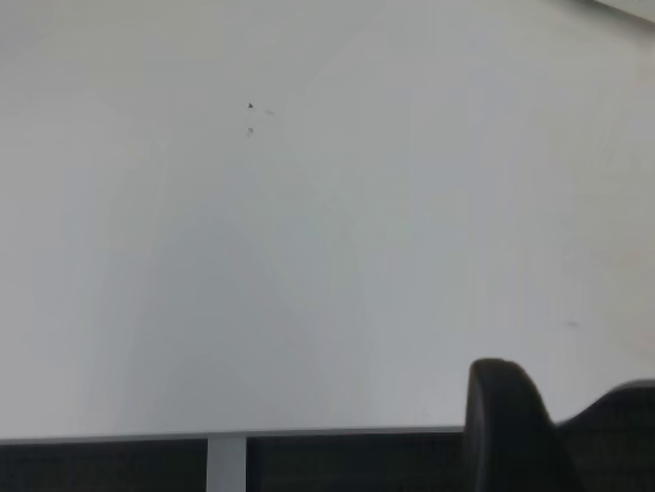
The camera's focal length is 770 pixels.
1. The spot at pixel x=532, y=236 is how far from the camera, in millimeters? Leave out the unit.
519
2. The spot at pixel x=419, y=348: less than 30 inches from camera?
Yes.
